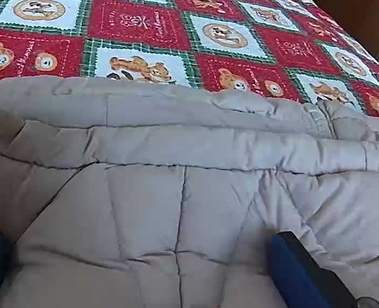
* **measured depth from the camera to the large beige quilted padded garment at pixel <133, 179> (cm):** 12.2
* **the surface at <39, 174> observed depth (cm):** 11.6
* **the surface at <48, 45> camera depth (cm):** 22.9
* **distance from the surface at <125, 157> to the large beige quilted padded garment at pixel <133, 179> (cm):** 1.0
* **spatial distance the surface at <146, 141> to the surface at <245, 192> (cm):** 4.5
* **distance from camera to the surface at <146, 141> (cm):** 13.0
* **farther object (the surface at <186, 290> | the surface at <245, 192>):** surface at <245, 192>
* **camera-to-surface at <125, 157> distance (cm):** 12.6
